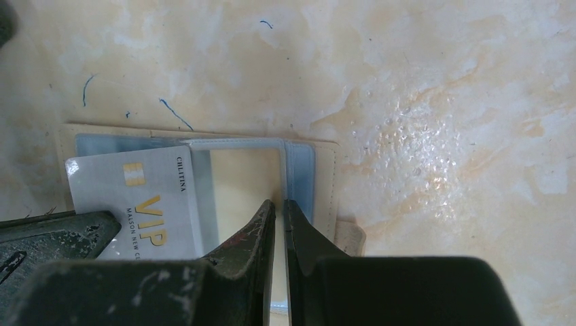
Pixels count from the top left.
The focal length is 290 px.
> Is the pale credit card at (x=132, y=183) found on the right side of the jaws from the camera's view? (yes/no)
no
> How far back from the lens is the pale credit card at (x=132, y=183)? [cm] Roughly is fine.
I'd estimate 14 cm.
